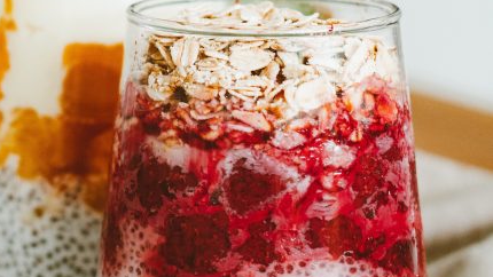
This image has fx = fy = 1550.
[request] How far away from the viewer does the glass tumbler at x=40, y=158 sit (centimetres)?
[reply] 37.0
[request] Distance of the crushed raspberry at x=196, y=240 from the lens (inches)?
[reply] 12.4
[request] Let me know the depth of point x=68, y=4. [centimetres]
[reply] 36.4
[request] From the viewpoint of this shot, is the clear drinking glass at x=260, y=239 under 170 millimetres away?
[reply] No.
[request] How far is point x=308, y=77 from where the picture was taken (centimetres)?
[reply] 30.8
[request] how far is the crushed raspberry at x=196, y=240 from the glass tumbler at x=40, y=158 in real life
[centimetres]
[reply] 6.9
